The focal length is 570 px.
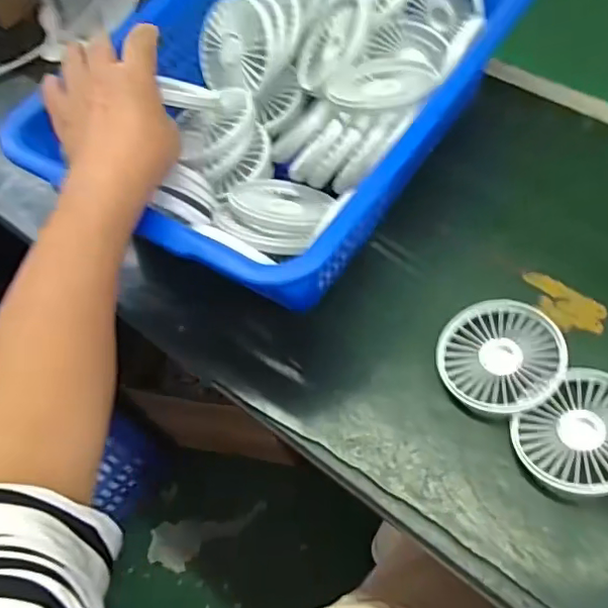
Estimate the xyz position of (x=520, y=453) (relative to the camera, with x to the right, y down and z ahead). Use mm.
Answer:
(145, 101, 360)

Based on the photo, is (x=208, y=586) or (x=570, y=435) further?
(x=208, y=586)

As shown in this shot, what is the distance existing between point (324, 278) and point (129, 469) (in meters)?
0.792

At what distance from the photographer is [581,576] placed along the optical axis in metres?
0.325

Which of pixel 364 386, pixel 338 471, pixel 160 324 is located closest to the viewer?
pixel 338 471

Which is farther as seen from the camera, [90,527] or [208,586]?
[208,586]

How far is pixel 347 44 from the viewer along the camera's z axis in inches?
19.54

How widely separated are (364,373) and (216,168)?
0.212 m

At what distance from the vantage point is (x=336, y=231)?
14.75 inches

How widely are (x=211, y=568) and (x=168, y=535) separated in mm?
106

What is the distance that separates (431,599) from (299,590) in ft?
1.884

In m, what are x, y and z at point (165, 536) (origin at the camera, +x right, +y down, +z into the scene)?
(-0.260, 0.445, 1.085)

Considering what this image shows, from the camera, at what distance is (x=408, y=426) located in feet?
1.314

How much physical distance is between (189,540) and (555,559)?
2.894ft

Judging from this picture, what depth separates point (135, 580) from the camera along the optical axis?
1043mm

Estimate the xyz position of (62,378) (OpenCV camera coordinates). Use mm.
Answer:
(-134, 43, 332)

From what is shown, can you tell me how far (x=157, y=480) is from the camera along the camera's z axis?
1095 millimetres

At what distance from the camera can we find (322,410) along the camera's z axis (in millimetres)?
420

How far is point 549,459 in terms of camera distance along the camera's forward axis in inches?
13.87

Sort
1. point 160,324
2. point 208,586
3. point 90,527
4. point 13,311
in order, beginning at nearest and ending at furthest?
point 90,527 → point 13,311 → point 160,324 → point 208,586

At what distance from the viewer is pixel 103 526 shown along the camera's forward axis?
0.309 meters

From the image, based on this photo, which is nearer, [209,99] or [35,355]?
[35,355]

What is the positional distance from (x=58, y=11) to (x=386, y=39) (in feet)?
1.366
